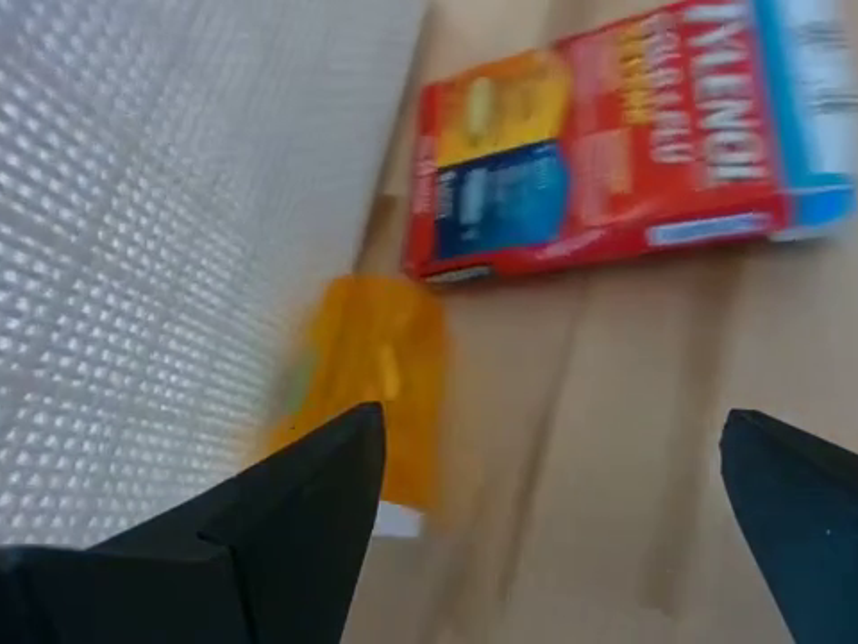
From the camera's perspective, should a hand pushing the orange vial at pixel (x=392, y=367) sideways away from the gripper start on its left or right side? right
Which way should a virtual pan shift the view, left or right, so that the red box at pixel (x=640, y=133) drifts toward the centre? right
Sweeping left in the camera image, does the gripper travel away from or toward the orange vial at pixel (x=392, y=367)? toward
